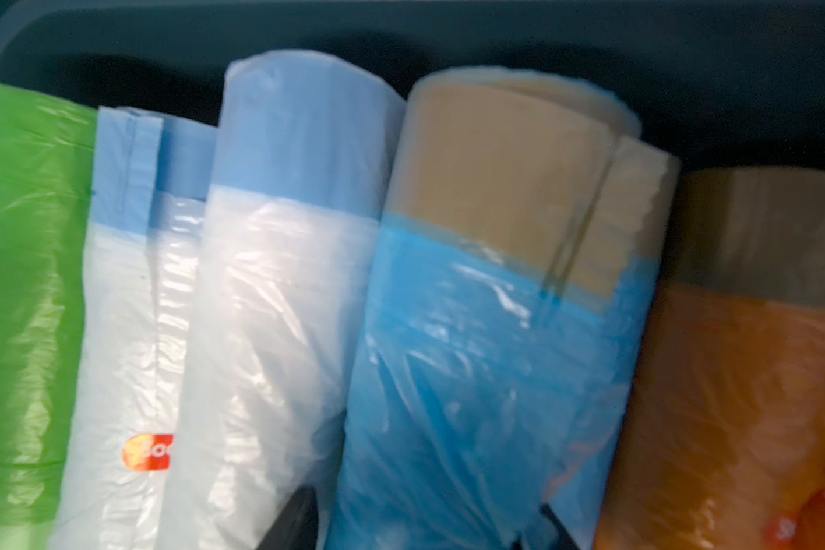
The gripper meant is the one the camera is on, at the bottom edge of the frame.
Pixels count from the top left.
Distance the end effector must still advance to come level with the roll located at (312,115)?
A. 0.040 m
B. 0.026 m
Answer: B. 0.026 m
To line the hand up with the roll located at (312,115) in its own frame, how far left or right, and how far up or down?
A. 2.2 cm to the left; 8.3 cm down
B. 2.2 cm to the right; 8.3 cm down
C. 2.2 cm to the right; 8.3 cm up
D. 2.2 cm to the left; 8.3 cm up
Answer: D. 2.2 cm to the left; 8.3 cm up
